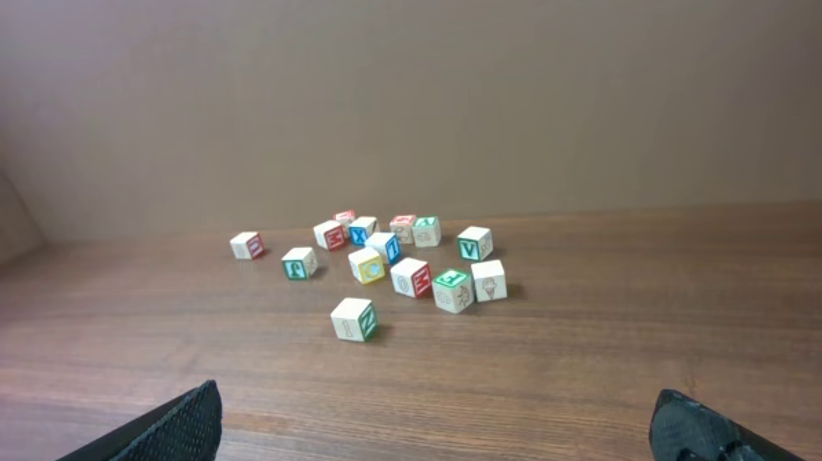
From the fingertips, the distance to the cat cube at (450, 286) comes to 33.5 cm.
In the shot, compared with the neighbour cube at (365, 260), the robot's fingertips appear lower.
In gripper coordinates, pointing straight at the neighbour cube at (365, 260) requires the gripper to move down.
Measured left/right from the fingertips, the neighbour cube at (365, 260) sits 8.4 cm to the left.
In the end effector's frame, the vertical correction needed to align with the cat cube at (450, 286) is 14.3 cm down.
